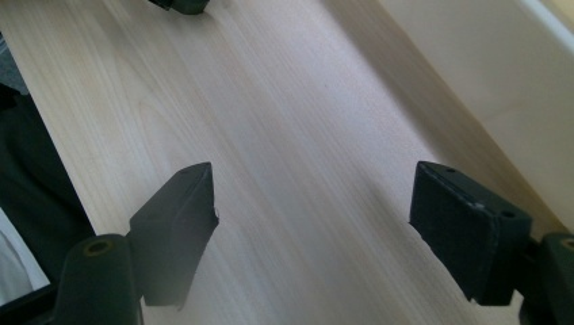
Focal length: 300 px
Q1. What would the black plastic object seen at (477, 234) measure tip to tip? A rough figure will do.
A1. It comes to about 0.04 m.

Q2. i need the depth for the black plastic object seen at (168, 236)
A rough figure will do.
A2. The camera is 0.08 m from the black plastic object seen at (168, 236).

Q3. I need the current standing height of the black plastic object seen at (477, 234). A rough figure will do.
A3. I'd say 0.07 m.

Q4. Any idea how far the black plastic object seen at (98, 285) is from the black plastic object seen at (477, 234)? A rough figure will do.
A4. The distance is about 0.10 m.

